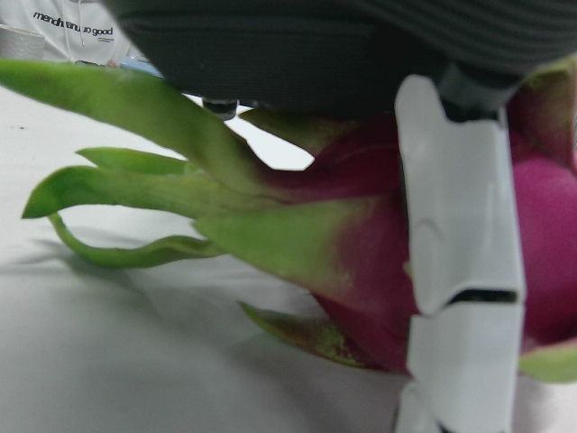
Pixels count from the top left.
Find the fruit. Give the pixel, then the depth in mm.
(361, 234), 95 millimetres

